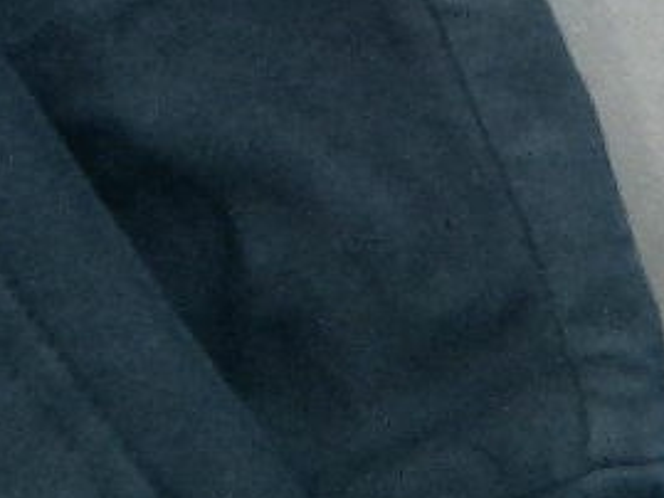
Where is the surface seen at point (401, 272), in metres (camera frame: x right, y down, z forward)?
(0.010, 0.003, 0.164)

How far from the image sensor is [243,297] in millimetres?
169

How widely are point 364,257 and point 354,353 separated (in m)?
0.014

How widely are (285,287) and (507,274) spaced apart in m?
0.032

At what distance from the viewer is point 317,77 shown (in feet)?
0.547

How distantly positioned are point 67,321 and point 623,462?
0.077 metres

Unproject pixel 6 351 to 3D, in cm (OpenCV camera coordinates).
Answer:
(-4.3, 1.3, 15.8)

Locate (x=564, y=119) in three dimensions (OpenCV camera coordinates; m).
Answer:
(0.033, -0.018, 0.158)

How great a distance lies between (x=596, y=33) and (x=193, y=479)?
8.3 cm

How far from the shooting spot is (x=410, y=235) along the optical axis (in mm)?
163

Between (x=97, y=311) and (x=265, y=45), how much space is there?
0.045 m

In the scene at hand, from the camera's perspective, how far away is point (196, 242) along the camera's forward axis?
0.561ft

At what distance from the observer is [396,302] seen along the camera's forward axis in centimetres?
16.4

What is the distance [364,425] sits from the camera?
0.540 ft

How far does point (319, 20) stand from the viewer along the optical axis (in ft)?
0.545

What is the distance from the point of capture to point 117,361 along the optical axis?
15.7cm

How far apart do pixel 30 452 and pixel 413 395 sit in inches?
2.04

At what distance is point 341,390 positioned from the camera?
0.165 m
